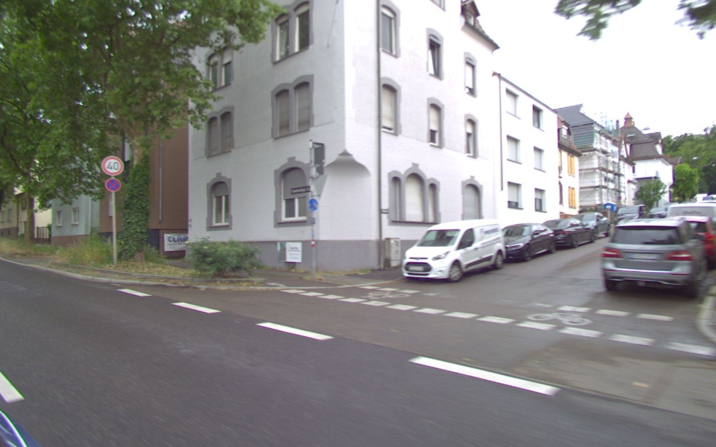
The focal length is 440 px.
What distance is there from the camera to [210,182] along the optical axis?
72.0 ft

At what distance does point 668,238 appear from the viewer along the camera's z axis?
9508 millimetres

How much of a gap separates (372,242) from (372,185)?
2.12m

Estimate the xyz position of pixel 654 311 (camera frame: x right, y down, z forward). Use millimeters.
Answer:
(6506, 1868, 9496)

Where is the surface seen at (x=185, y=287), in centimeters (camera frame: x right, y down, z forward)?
(-453, 164, 1156)

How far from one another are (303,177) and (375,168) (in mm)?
2969

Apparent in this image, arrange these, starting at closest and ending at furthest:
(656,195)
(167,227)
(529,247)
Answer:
(529,247), (167,227), (656,195)

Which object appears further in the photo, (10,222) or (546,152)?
(10,222)

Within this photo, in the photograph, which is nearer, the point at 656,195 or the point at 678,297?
the point at 678,297

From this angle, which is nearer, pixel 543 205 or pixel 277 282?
pixel 277 282

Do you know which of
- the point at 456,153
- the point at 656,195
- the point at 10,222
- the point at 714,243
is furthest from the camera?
the point at 656,195

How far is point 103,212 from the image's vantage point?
1240 inches

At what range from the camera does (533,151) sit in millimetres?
28379

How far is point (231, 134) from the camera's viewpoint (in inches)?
818

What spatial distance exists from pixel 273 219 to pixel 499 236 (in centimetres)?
911

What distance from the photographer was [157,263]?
16.6 m

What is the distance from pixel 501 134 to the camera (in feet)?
81.2

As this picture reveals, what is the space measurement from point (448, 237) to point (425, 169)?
5.69 m

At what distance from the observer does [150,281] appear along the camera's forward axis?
39.6 feet

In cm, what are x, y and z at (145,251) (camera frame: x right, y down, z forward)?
(-787, 100, 1632)

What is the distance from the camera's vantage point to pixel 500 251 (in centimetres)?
1591

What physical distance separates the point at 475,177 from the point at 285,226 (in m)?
10.6

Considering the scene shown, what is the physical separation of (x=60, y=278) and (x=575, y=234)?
21432mm
